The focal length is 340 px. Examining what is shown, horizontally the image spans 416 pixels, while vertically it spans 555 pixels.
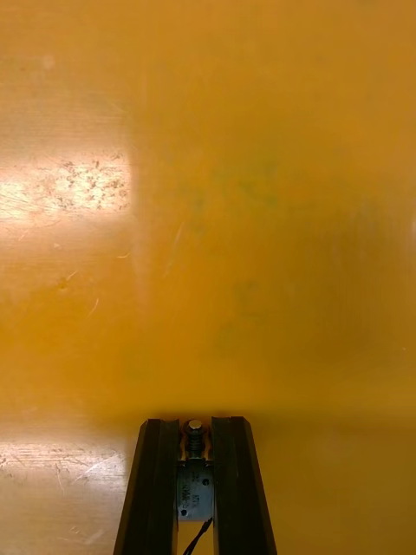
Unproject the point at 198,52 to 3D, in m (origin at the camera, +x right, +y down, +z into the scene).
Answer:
(0.000, -0.055, 0.086)

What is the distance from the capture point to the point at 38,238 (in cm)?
9.2

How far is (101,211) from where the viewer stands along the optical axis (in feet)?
0.300

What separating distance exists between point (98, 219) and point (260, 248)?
0.045 meters

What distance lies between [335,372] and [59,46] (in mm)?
116

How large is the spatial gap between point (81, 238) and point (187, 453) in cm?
6.6

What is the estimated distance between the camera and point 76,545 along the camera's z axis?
0.345ft

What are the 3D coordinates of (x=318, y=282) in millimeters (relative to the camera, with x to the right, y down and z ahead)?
(33, 4, 95)

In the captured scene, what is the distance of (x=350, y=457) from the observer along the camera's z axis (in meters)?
0.103

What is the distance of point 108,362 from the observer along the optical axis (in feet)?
0.320

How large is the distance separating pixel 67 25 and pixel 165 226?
0.183ft

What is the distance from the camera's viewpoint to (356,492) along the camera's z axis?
0.105 metres

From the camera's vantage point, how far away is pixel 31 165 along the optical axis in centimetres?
8.9

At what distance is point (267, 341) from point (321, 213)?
39 millimetres

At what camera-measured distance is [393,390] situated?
10.0cm

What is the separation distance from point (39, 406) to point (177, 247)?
0.203 feet

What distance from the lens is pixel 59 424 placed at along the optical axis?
0.327 ft

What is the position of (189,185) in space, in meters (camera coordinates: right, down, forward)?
(-0.003, -0.022, 0.091)
